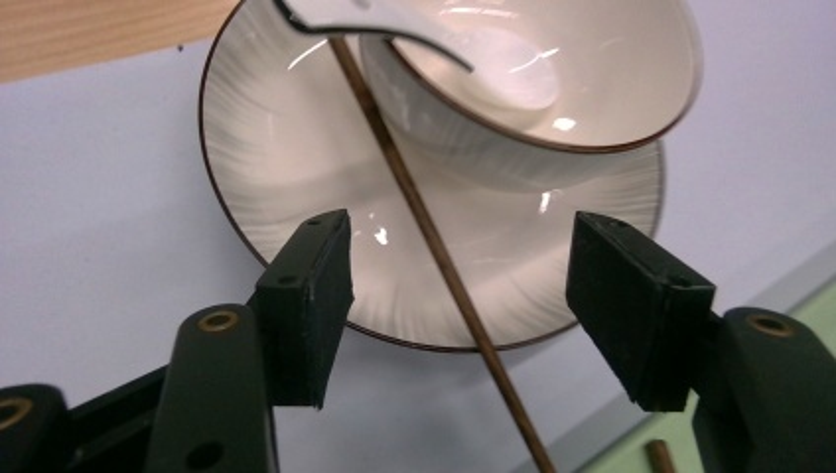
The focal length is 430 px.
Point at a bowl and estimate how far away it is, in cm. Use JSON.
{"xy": [576, 93], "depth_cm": 17.6}
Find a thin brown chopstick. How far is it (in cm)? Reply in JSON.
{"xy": [349, 67], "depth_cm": 18.9}
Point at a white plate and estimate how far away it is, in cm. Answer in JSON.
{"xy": [294, 160], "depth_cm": 17.4}
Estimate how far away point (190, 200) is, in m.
0.168
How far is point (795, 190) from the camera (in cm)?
23.4
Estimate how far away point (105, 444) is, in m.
0.062
